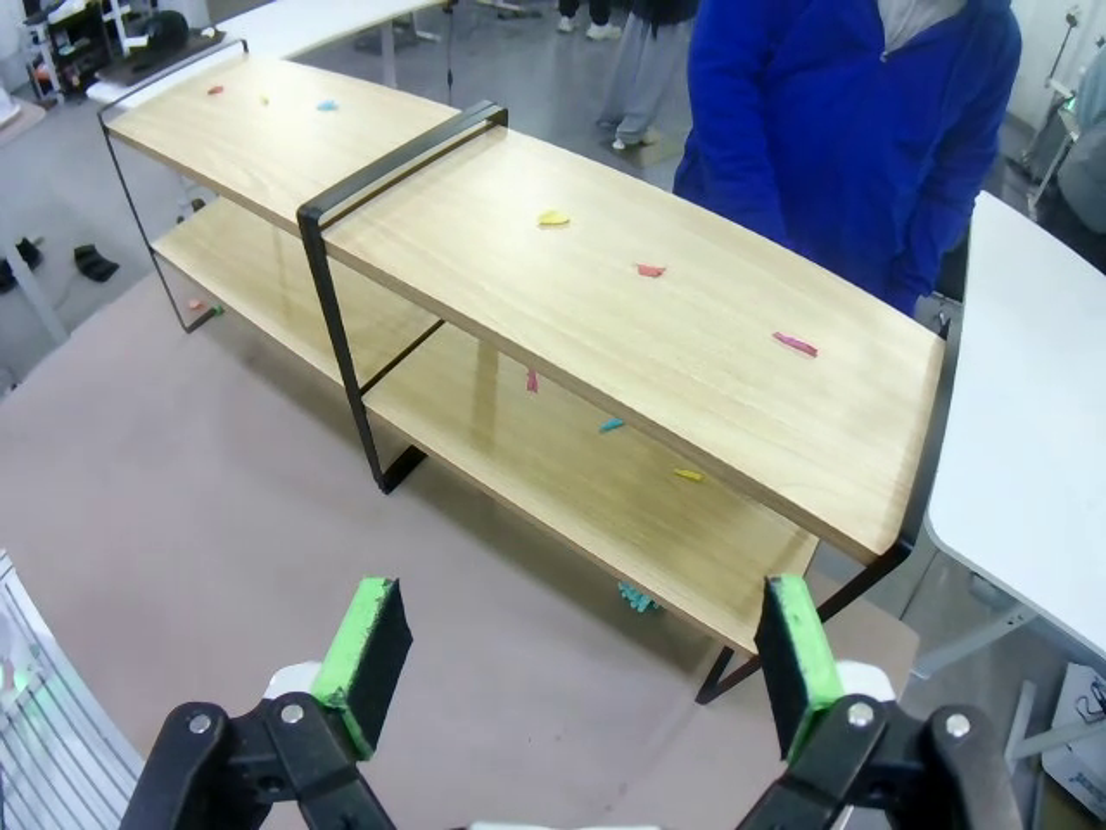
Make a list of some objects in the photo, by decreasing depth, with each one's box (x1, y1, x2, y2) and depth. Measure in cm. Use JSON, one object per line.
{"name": "black shoe", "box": [74, 246, 119, 284], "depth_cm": 207.2}
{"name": "white table", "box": [914, 194, 1106, 678], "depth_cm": 74.1}
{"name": "blue small object", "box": [619, 581, 660, 614], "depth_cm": 60.2}

